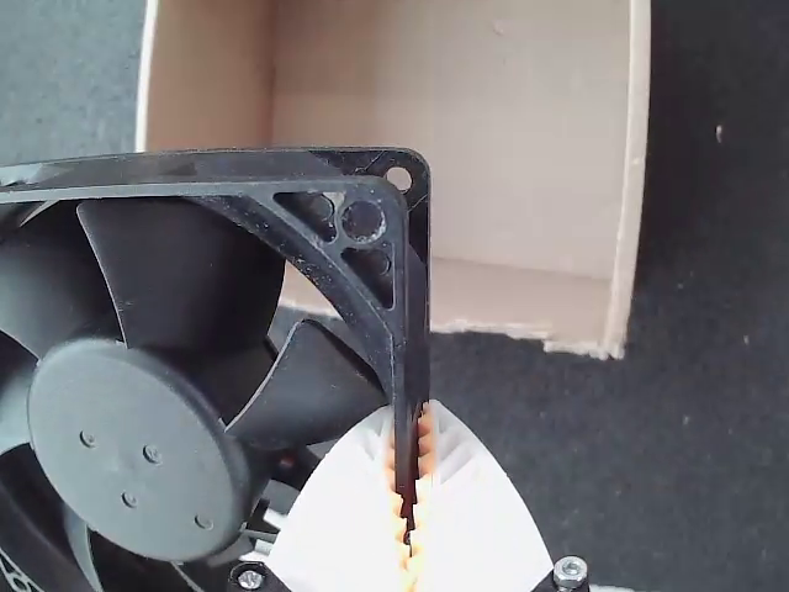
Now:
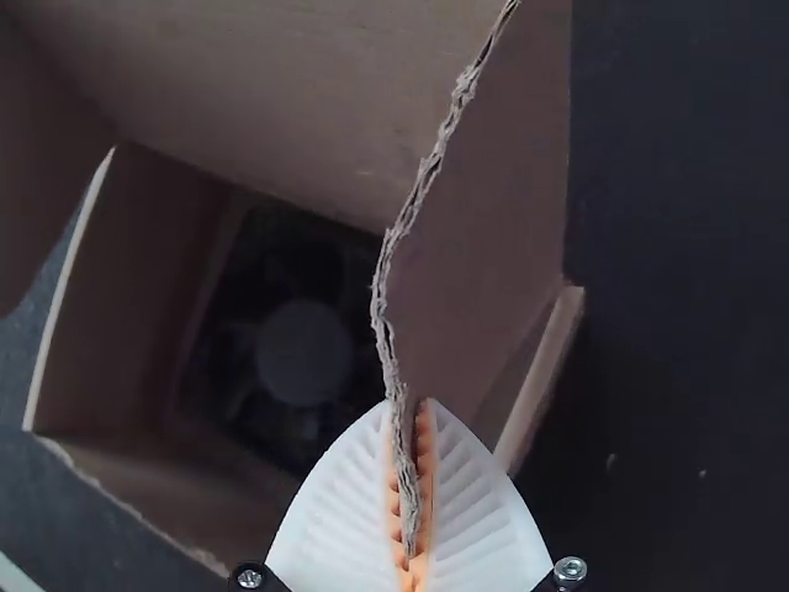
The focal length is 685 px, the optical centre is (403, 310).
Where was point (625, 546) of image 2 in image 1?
[759, 221]
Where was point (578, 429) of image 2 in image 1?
[682, 112]
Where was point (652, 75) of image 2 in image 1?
out of view
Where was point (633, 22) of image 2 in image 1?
out of view
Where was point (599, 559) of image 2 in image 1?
[739, 238]
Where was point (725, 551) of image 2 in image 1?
out of view
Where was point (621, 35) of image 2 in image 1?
out of view
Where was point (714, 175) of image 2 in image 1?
out of view
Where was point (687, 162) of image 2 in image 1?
out of view
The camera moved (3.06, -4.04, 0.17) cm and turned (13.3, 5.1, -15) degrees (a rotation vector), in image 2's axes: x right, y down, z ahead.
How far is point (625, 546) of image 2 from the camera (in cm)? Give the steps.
In image 1: (759, 221)
Lens distortion: too large to triangulate
Depth ≈ 24.9 cm
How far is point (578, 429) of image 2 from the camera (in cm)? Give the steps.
In image 1: (682, 112)
Lens distortion: too large to triangulate
Depth ≈ 25.9 cm
